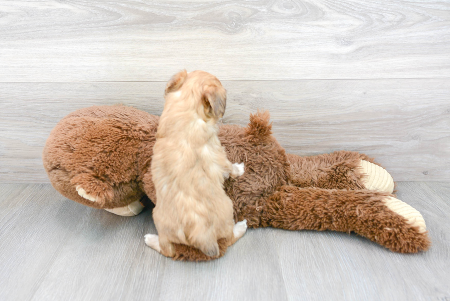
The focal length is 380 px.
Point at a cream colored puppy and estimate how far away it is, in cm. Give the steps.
Location: (192, 168)
Edges: (192, 73), (194, 247)
Apparent size = √((194 - 192)² + (247 - 73)²) = 174 px
Physical size ≈ 22.6 cm
Depth = focal length · physical size / apparent size = 380 · 22.6 / 174 = 49.4 cm
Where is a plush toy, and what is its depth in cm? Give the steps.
Location: (257, 196)
Edges: (45, 147), (423, 218)
Apparent size = √((423 - 45)² + (218 - 147)²) = 385 px
Physical size ≈ 57.3 cm
Depth = focal length · physical size / apparent size = 380 · 57.3 / 385 = 56.6 cm
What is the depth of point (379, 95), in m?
0.640
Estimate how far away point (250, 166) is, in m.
0.575
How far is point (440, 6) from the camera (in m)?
0.593
